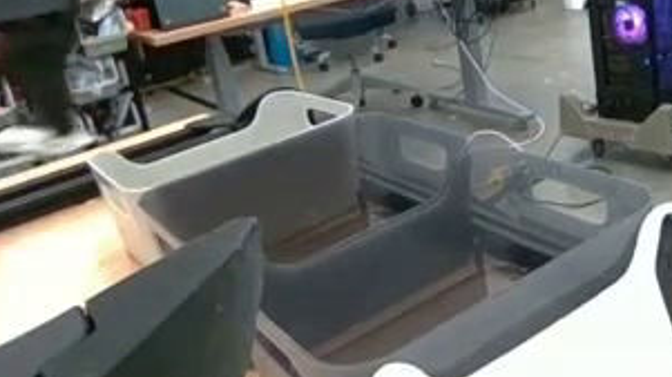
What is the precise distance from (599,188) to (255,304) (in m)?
0.332

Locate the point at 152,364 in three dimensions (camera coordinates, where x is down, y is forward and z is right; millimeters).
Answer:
(17, 72, -17)

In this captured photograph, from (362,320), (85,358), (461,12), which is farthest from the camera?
(461,12)

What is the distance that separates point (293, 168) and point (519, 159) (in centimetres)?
18.8

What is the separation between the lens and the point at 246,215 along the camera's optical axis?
1.806ft

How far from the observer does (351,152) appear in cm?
59.4

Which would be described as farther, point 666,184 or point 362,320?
point 666,184

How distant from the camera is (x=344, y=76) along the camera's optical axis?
329.4cm

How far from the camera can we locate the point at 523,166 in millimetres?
447

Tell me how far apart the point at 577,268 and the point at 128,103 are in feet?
6.202

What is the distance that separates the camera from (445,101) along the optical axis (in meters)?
2.879

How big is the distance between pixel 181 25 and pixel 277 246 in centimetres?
161.3

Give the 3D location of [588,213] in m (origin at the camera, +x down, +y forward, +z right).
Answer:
(0.014, 0.427, 0.152)

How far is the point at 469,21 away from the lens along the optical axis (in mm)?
2698

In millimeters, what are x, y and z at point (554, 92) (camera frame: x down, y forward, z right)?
(-382, 2799, 873)

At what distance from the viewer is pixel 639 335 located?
286mm

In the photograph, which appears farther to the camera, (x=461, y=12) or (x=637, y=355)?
(x=461, y=12)

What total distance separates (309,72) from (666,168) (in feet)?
5.431

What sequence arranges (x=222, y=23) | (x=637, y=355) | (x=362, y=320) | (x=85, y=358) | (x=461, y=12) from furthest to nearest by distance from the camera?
(x=461, y=12) → (x=222, y=23) → (x=362, y=320) → (x=637, y=355) → (x=85, y=358)

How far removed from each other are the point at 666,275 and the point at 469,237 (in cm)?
39.4

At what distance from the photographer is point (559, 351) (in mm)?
275

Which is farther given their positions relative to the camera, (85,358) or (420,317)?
(420,317)

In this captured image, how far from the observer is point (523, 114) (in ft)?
8.523
